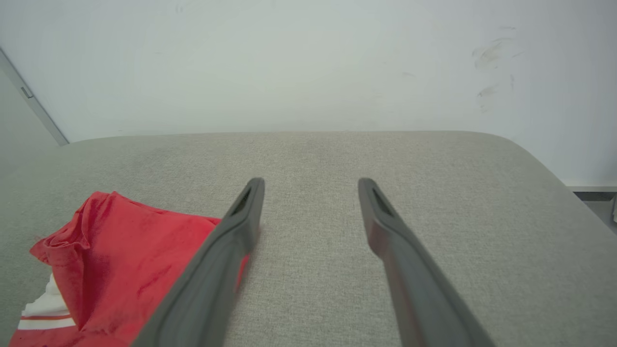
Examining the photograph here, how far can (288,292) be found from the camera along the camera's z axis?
233 mm

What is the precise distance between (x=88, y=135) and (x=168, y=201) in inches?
32.77

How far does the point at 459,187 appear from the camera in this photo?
33.3 centimetres

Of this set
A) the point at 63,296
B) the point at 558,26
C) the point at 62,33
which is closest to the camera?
the point at 63,296

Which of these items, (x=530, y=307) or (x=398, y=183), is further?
(x=398, y=183)

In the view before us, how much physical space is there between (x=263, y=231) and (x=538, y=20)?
72.3cm

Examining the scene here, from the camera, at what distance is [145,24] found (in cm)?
61.4

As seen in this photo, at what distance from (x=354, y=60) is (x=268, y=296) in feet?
1.842

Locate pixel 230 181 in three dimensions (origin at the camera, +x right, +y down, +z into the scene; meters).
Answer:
(-0.121, 0.018, 0.373)

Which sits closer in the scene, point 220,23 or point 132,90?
point 220,23

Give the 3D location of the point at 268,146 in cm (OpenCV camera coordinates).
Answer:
(-7.6, -4.8, 46.8)

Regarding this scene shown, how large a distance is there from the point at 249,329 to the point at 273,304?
0.029 meters

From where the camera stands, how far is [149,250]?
0.791ft

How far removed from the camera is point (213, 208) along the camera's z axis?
32.8 cm

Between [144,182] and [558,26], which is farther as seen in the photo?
[558,26]

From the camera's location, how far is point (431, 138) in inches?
18.14

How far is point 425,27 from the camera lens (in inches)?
20.95

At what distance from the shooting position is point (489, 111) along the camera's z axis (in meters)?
0.617

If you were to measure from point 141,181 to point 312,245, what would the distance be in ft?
1.041

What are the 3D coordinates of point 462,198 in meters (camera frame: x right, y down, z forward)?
(0.210, 0.037, 0.315)

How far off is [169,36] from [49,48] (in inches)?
17.25

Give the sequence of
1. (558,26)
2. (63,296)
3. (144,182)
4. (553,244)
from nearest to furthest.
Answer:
(63,296)
(553,244)
(144,182)
(558,26)

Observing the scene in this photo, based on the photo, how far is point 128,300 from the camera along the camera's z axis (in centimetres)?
20.8
